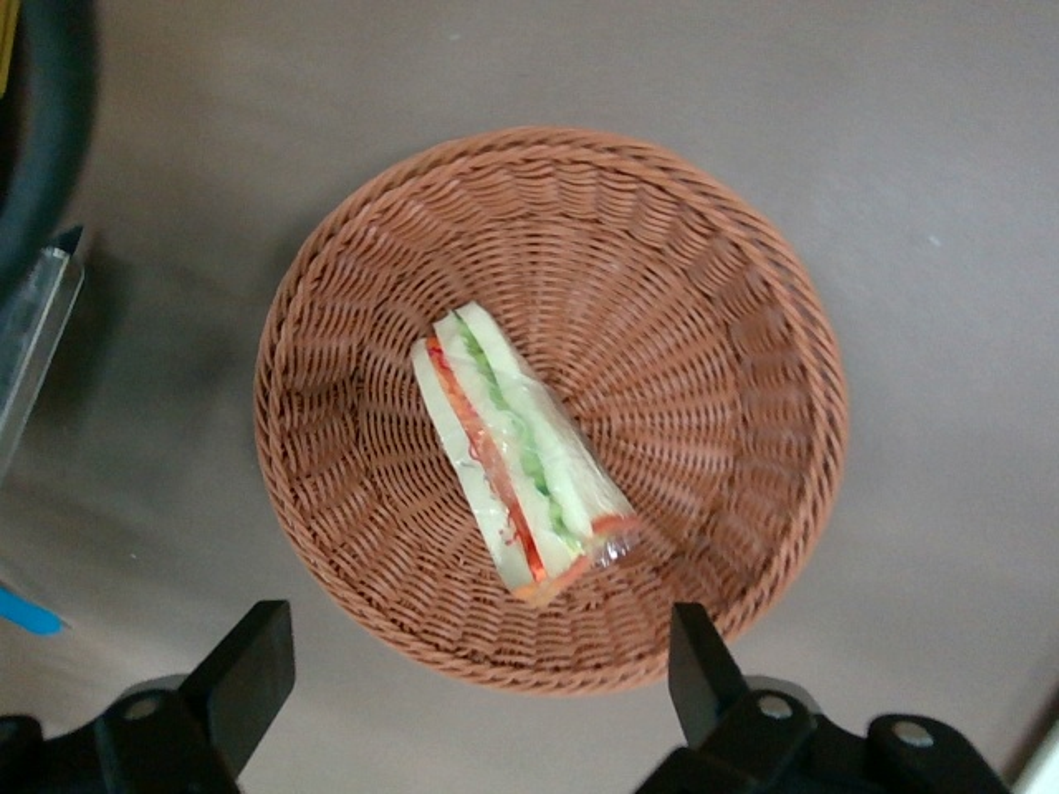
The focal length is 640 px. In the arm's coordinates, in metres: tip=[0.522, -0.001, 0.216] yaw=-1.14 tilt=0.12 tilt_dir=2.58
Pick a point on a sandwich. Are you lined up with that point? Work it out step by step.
Sandwich: pixel (517, 455)
Spot straight below the gripper: (530, 471)
Error right in the picture ≈ -0.007 m
Error up in the picture ≈ 0.004 m
Picture right, in the arm's axes = (cos(yaw), sin(yaw)) = (cos(-1.14), sin(-1.14)) = (0.418, -0.909)
Picture up, in the arm's axes = (-sin(yaw), cos(yaw)) = (0.909, 0.418)
Move = error right * picture right + error up * picture up = -0.007 * (0.418, -0.909) + 0.004 * (0.909, 0.418) = (0.001, 0.008) m
New position = tip + move = (0.522, -0.001) + (0.001, 0.008) = (0.523, 0.007) m
Length of the move = sqrt(0.001^2 + 0.008^2) = 0.008 m
Lined up (within 0.02 m)? 0.008 < 0.02, so yes
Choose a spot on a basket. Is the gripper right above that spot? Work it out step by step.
Basket: pixel (695, 315)
Spot straight below the gripper: (530, 471)
Error right in the picture ≈ 0.078 m
Error up in the picture ≈ 0.057 m
Picture right, in the arm's axes = (cos(yaw), sin(yaw)) = (cos(-1.14), sin(-1.14)) = (0.418, -0.909)
Picture up, in the arm's axes = (-sin(yaw), cos(yaw)) = (0.909, 0.418)
Move = error right * picture right + error up * picture up = 0.078 * (0.418, -0.909) + 0.057 * (0.909, 0.418) = (0.084, -0.047) m
New position = tip + move = (0.522, -0.001) + (0.084, -0.047) = (0.606, -0.048) m
Length of the move = sqrt(0.084^2 + (-0.047)^2) = 0.096 m
Lined up (within 0.02 m)? 0.096 >= 0.02, so no
